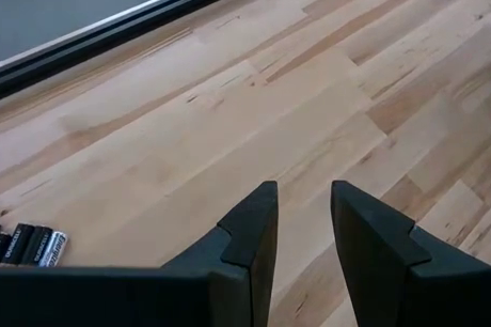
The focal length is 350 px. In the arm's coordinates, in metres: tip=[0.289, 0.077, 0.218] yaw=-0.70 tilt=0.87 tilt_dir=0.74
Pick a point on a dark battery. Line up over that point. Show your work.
Dark battery: at (22, 232)
Going straight down, the gripper lands at: (250, 284)
Error right in the image ≈ -0.192 m
Error up in the image ≈ 0.033 m
Image right, in the arm's axes = (cos(yaw), sin(yaw)) = (cos(-0.70), sin(-0.70)) = (0.765, -0.644)
Image up, in the arm's axes = (-sin(yaw), cos(yaw)) = (0.644, 0.765)
Move = error right × image right + error up × image up = -0.192 × (0.765, -0.644) + 0.033 × (0.644, 0.765) = (-0.126, 0.149) m
Target = tip + move = (0.289, 0.077) + (-0.126, 0.149) = (0.163, 0.226) m
Distance to move = √((-0.126)² + 0.149²) = 0.195 m
Lined up before the move (within 0.02 m)? 0.195 ≥ 0.02, so no
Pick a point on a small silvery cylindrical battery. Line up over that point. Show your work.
Small silvery cylindrical battery: at (58, 239)
Going straight down, the gripper lands at: (250, 284)
Error right in the image ≈ -0.164 m
Error up in the image ≈ 0.029 m
Image right, in the arm's axes = (cos(yaw), sin(yaw)) = (cos(-0.70), sin(-0.70)) = (0.765, -0.644)
Image up, in the arm's axes = (-sin(yaw), cos(yaw)) = (0.644, 0.765)
Move = error right × image right + error up × image up = -0.164 × (0.765, -0.644) + 0.029 × (0.644, 0.765) = (-0.107, 0.128) m
Target = tip + move = (0.289, 0.077) + (-0.107, 0.128) = (0.182, 0.205) m
Distance to move = √((-0.107)² + 0.128²) = 0.167 m
Lined up before the move (within 0.02 m)? 0.167 ≥ 0.02, so no
